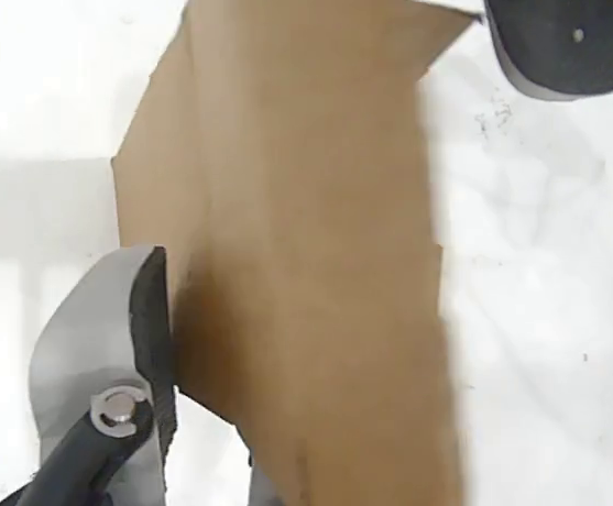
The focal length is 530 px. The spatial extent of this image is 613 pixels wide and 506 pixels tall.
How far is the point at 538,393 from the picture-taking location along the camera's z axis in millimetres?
297

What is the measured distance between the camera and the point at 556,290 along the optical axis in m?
0.306

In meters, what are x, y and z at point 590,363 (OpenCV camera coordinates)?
(0.155, 0.061, 0.317)

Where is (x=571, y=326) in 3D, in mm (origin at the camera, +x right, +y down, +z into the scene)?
(141, 40, 310)

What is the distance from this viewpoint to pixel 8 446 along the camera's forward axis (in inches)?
6.80

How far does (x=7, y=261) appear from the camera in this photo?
17.7cm

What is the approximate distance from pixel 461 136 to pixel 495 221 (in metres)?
0.046

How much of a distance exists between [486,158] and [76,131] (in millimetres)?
199

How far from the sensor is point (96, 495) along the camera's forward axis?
0.234 feet

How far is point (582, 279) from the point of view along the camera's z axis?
316mm

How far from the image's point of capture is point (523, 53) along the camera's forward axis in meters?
0.119

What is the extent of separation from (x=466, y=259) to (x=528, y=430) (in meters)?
0.099

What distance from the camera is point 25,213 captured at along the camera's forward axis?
18.1cm

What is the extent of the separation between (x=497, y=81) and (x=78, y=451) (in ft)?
0.918

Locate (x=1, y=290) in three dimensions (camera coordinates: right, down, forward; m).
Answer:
(-0.110, 0.013, 0.176)

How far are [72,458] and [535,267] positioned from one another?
0.274 m

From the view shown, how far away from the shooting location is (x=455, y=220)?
277mm
